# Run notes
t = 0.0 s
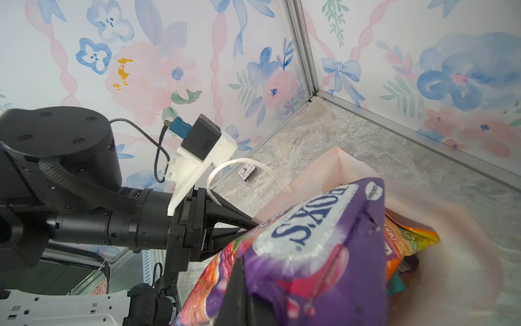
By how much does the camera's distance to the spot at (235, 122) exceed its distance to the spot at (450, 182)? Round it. About 28 centimetres.
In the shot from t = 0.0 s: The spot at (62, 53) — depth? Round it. About 36 centimetres.
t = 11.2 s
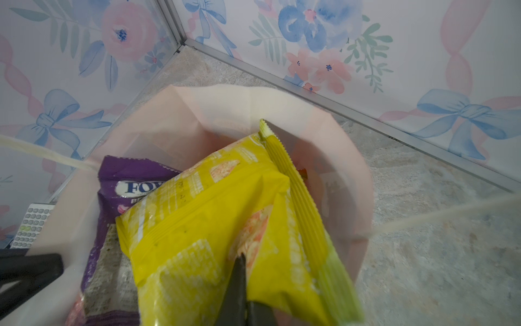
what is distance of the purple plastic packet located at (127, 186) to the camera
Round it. About 13 centimetres.
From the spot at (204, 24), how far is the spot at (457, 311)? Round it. About 73 centimetres.
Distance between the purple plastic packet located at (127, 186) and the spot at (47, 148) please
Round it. About 47 centimetres.
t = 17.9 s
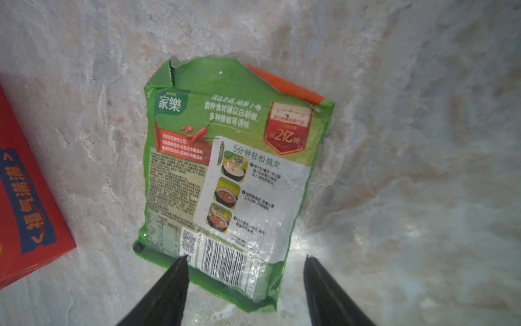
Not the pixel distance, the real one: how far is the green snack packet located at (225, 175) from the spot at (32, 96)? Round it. About 23 centimetres.
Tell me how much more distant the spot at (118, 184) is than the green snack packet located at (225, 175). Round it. About 5 centimetres.
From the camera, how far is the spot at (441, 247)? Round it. About 9 centimetres.
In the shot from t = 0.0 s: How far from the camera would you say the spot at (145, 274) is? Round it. About 60 centimetres.
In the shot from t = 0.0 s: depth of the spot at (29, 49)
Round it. About 34 centimetres.
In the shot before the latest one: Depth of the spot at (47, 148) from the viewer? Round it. About 42 centimetres.
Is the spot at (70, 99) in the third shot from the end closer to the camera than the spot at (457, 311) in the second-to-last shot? No.
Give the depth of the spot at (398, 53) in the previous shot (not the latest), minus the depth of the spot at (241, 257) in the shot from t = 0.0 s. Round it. 21 centimetres.
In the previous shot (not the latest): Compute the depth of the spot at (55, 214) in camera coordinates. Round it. About 12 centimetres.
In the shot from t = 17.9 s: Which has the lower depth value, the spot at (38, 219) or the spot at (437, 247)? The spot at (437, 247).
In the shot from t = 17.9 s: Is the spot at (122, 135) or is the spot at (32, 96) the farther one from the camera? The spot at (32, 96).
